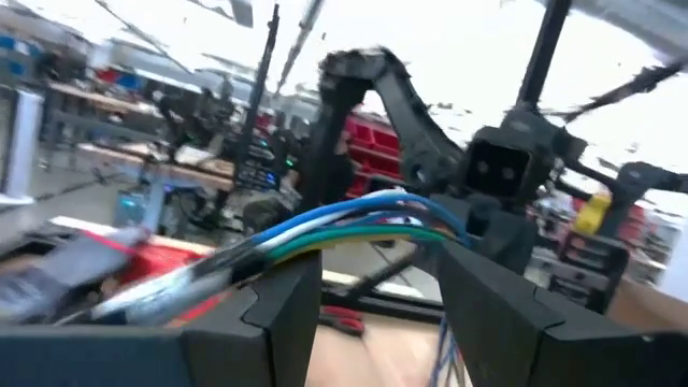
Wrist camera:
Depth check: which is nearer the camera, the point at (390, 31) or the point at (530, 188)? Answer: the point at (530, 188)
Is it the case that the point at (668, 135) is closer to the camera than the point at (335, 27)? Answer: yes
Order the point at (522, 233) and the point at (174, 254) by distance to the camera: which is closest? Answer: the point at (522, 233)
How far is the point at (139, 172) from where the picture was taken? Answer: 1.92 m
Determine the distance from the point at (530, 188) to the point at (390, 31). Answer: 4.00 m
